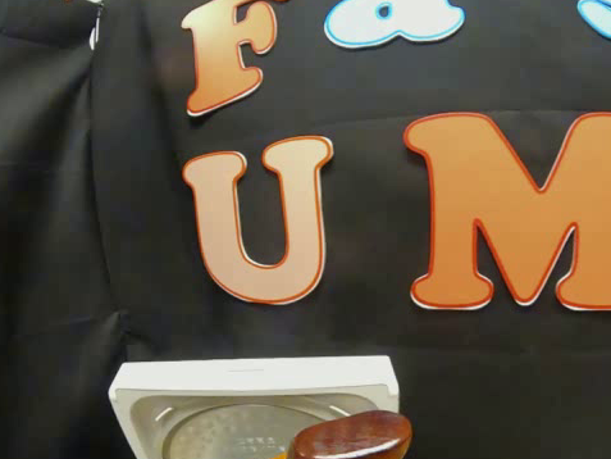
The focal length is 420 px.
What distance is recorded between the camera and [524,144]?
496 millimetres

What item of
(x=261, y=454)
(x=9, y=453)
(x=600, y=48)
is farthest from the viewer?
(x=9, y=453)

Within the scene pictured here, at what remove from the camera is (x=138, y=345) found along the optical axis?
0.854 metres

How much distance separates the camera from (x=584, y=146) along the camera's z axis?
457 mm

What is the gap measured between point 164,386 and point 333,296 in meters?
0.394

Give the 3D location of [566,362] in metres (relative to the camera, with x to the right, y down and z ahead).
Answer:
(0.377, 0.206, 0.470)

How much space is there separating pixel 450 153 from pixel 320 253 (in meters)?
0.259

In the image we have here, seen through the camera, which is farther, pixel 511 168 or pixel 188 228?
pixel 188 228

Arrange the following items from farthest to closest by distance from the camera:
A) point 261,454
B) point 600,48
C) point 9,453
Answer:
point 9,453, point 600,48, point 261,454

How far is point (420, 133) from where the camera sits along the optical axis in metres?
0.555

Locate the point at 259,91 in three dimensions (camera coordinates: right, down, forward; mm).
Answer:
(-81, -275, 678)

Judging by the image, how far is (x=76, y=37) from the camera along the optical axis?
841mm

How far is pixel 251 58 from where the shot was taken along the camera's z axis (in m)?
0.687

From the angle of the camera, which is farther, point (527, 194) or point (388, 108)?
point (388, 108)

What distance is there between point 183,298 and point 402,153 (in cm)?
53.8

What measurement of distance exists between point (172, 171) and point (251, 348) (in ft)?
1.383

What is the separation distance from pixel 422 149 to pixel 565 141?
20.8 cm

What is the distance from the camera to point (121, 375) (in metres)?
0.273

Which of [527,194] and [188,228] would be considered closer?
[527,194]

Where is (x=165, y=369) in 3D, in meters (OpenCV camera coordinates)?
(-0.106, 0.116, 0.275)

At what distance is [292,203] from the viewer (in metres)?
0.649

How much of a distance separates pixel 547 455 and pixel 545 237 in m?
0.396

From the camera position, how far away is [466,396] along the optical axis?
532 mm
